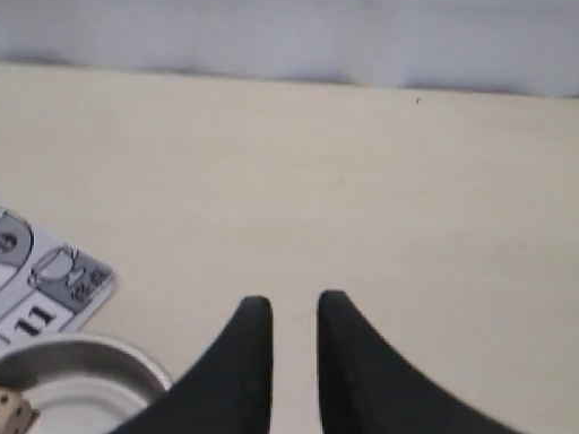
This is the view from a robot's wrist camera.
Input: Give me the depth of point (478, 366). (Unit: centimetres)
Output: I'd estimate 44 cm.
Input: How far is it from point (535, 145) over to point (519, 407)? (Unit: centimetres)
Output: Around 31 cm, point to point.
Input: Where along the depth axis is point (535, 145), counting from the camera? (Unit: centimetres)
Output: Close to 62 cm.
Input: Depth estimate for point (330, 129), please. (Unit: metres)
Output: It's 0.62 m away.
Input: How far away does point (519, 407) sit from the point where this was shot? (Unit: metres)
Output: I'd estimate 0.42 m.
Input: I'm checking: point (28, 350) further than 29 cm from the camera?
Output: yep
